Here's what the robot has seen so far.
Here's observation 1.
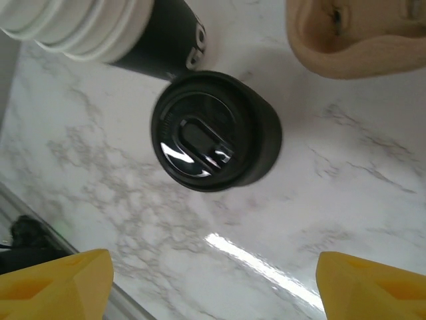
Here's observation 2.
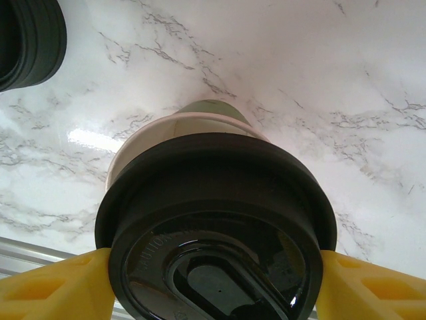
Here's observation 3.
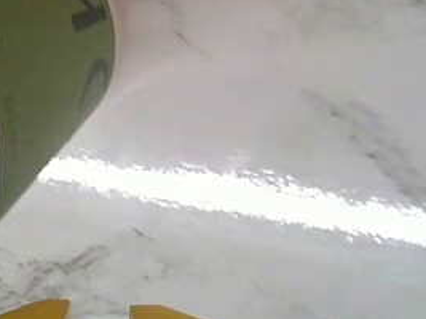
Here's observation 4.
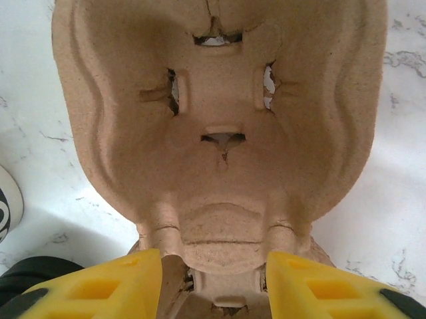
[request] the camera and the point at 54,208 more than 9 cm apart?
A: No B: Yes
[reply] B: Yes
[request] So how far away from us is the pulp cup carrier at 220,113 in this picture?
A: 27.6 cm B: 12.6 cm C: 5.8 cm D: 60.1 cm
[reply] B: 12.6 cm
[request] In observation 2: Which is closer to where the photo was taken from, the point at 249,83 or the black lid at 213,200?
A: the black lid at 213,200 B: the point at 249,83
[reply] A: the black lid at 213,200
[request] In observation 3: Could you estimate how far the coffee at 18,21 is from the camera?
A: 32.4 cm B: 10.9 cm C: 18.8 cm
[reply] B: 10.9 cm
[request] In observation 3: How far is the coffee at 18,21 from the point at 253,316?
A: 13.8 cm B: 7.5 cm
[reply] A: 13.8 cm
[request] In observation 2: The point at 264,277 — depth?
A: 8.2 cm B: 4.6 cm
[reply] A: 8.2 cm
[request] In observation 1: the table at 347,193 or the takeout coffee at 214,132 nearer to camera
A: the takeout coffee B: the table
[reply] A: the takeout coffee
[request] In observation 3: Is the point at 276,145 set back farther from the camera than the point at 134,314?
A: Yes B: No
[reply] A: Yes
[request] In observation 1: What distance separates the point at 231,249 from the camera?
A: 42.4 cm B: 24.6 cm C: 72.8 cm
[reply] B: 24.6 cm
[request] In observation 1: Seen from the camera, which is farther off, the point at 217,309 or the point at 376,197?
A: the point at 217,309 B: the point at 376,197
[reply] A: the point at 217,309
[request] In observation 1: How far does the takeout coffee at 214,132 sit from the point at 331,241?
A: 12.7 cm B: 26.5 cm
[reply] A: 12.7 cm
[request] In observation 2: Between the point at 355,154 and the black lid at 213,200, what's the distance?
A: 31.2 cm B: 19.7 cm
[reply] B: 19.7 cm
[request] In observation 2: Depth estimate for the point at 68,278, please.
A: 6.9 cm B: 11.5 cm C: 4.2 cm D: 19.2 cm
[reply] A: 6.9 cm
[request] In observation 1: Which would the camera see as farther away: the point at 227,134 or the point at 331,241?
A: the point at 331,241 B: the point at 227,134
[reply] A: the point at 331,241
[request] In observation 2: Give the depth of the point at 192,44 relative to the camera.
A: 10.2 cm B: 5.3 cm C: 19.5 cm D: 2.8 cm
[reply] C: 19.5 cm
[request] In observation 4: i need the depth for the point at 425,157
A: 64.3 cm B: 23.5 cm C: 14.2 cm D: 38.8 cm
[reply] C: 14.2 cm
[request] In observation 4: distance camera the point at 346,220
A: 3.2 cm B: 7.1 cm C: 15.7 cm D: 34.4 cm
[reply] C: 15.7 cm
